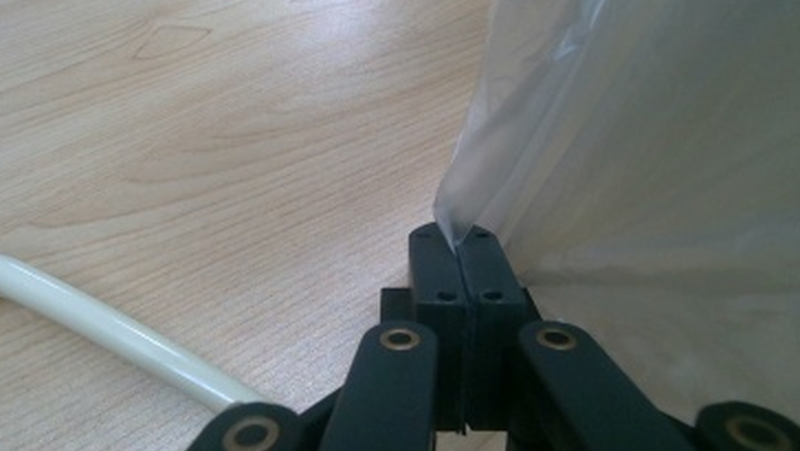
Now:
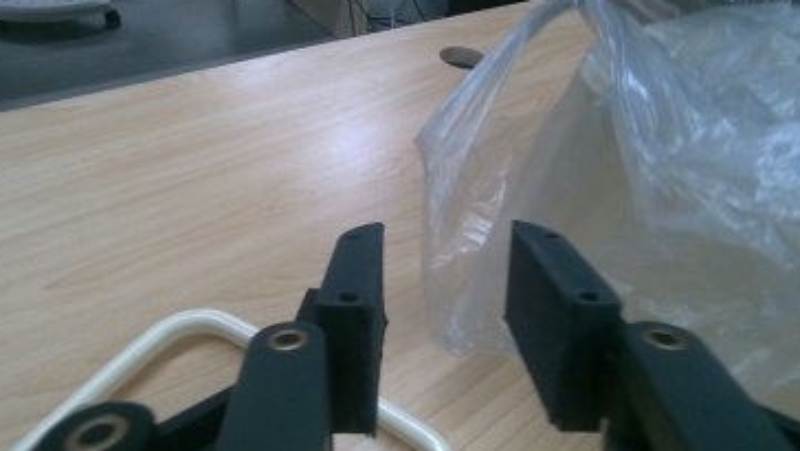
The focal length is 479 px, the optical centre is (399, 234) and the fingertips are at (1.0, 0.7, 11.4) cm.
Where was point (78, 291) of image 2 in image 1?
out of view
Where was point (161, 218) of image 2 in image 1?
out of view
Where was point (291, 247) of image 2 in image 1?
[163, 126]
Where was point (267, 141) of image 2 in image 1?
out of view
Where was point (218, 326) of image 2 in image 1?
[3, 284]
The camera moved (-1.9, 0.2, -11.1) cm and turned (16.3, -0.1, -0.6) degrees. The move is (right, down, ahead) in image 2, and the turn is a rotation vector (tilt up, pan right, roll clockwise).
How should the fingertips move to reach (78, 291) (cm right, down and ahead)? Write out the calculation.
Same point in image 1: out of view, so can't triangulate
Depth ≈ 24.5 cm
Right of the camera ≈ -16.6 cm
Down from the camera ≈ 2.9 cm
Offset = (right, down, depth) - fingertips = (-16.6, 2.9, 24.5) - (1.0, 0.7, 11.4) = (-17.6, 2.2, 13.1) cm
If I closed now, would that point be between the fingertips? no
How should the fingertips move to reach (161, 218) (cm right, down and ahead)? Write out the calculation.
Same point in image 1: out of view, so can't triangulate
Depth ≈ 28.6 cm
Right of the camera = (x - centre x) * depth / focal length = (161 - 399) * 28.6 / 479 = -14.2 cm
Down from the camera = (y - centre y) * depth / focal length = (218 - 234) * 28.6 / 479 = -1.0 cm
Offset = (right, down, depth) - fingertips = (-14.2, -1.0, 28.6) - (1.0, 0.7, 11.4) = (-15.2, -1.7, 17.2) cm
If I closed now, would that point be between the fingertips? no
